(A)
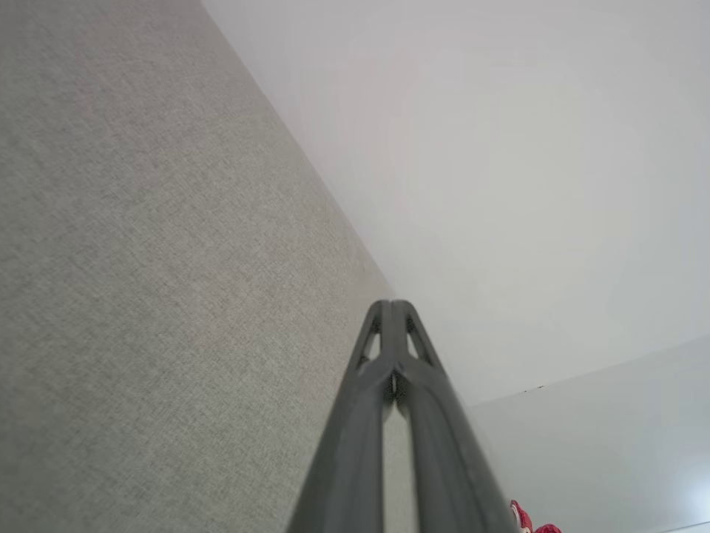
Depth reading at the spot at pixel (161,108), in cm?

24.0 centimetres

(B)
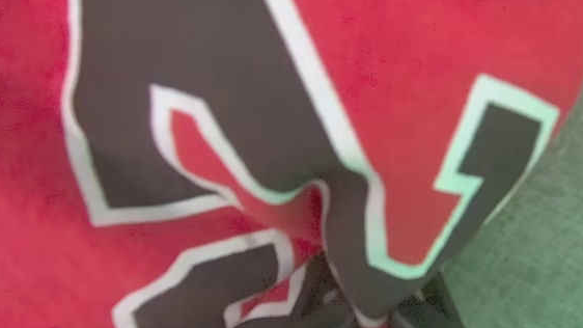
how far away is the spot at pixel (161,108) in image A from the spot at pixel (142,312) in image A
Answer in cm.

14.0 centimetres

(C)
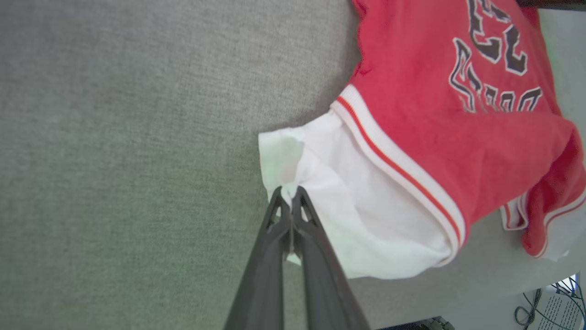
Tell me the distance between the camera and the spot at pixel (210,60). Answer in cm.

10.7 centimetres

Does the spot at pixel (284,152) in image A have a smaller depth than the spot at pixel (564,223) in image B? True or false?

false

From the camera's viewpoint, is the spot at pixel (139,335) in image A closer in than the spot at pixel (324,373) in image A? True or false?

true

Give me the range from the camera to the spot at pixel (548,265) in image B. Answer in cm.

8.7 centimetres

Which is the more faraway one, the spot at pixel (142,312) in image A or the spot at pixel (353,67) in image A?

the spot at pixel (353,67) in image A

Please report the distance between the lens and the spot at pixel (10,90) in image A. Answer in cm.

16.7 centimetres

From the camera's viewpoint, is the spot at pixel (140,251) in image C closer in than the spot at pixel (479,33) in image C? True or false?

true

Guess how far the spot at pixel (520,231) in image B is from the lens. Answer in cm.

8.8 centimetres

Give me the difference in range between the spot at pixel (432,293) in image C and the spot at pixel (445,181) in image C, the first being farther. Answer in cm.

5.4 centimetres

